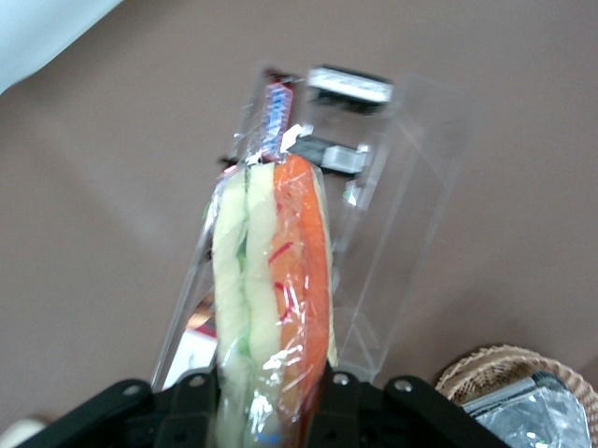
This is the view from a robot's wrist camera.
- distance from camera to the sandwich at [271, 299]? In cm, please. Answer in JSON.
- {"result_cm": 12.6}
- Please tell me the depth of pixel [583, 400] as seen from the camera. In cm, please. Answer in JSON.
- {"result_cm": 46.1}
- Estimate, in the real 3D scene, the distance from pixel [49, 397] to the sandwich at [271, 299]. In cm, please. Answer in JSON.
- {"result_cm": 58.5}
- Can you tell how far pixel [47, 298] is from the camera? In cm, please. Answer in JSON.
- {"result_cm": 51.3}
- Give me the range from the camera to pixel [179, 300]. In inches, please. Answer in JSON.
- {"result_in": 20.1}
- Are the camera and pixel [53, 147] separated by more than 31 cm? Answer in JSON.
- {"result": true}
